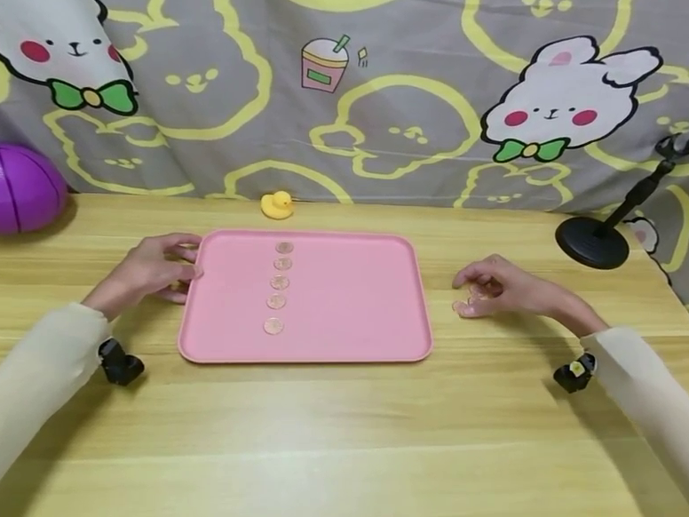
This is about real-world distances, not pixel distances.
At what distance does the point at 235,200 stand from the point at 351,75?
11.05 inches

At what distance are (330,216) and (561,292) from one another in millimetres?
352

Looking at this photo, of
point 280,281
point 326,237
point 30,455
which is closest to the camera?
point 30,455

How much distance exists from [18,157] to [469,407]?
621 millimetres

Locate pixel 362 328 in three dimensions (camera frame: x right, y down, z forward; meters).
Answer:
(0.022, 0.098, 0.524)

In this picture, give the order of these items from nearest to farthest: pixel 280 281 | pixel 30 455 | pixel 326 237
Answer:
pixel 30 455 < pixel 280 281 < pixel 326 237

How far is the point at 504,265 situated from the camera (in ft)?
1.80

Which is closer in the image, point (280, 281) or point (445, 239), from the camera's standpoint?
point (280, 281)

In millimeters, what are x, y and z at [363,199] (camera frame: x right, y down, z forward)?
(32, -106, 674)

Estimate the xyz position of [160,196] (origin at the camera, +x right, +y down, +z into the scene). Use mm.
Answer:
(-284, -106, 643)

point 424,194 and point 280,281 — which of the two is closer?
point 280,281

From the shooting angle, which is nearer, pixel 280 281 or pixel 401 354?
pixel 401 354

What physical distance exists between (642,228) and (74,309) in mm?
812

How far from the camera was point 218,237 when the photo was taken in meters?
0.60

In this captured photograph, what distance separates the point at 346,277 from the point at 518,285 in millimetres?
223

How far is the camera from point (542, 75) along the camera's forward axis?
1.689ft

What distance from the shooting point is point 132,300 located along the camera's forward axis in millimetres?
427

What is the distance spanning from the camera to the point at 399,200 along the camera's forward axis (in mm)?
682

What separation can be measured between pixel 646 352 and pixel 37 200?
70.5cm

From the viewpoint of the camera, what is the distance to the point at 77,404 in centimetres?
43.8

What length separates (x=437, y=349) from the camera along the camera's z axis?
51.9 cm

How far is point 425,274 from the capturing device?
0.60 metres

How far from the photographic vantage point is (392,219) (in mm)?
667
